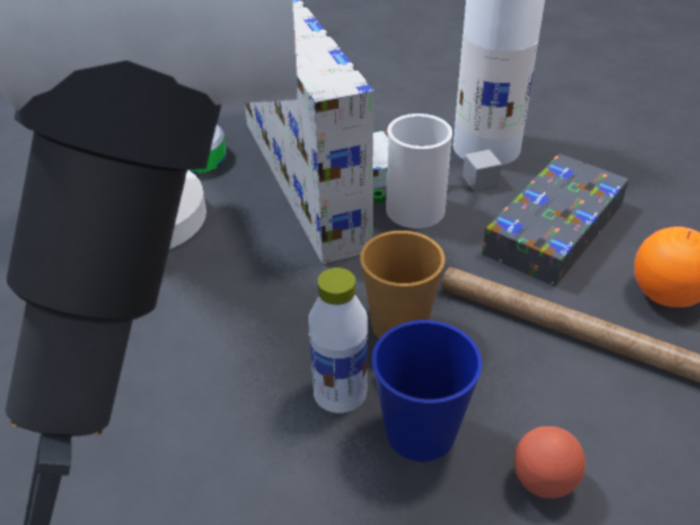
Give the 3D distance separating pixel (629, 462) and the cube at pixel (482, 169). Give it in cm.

40.4 cm

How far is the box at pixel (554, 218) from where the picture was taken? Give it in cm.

83.6 cm

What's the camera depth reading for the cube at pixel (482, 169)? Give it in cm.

92.2 cm

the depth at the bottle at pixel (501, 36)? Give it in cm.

86.8 cm

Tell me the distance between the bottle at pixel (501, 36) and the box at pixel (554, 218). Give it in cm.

21.4 cm

